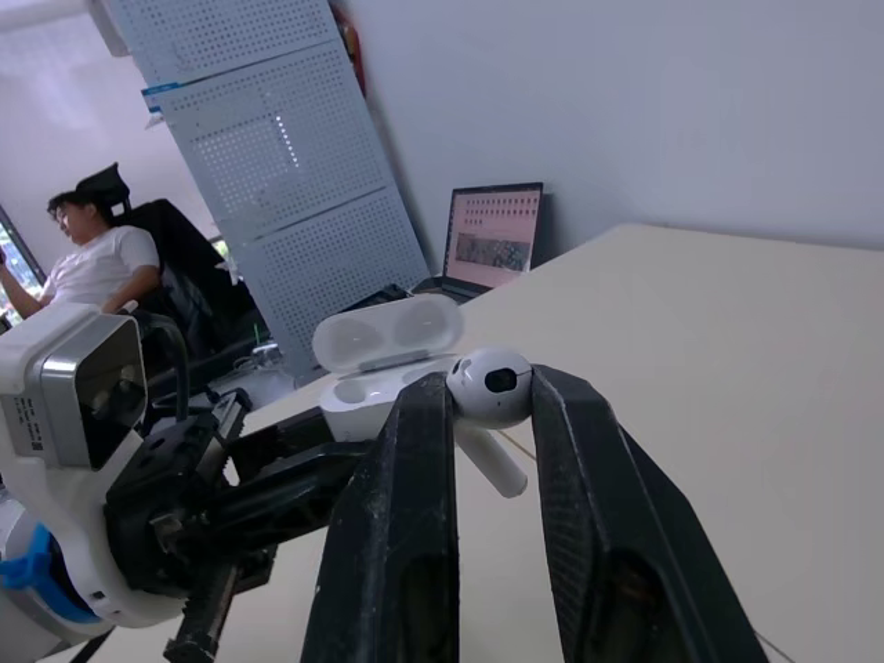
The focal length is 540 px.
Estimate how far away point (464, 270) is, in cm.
113.4
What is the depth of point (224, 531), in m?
0.17
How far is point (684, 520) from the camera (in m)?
0.06
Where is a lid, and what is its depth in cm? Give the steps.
Position in the image: (409, 330)
Opposite edges: (314, 351), (462, 318)
Apparent size = sqrt((462 - 314)^2 + (351 - 318)^2) = 152 px
True size ≈ 4.7 cm
Distance = focal length * true size / apparent size = 540 * 4.7 / 152 = 16.7 cm
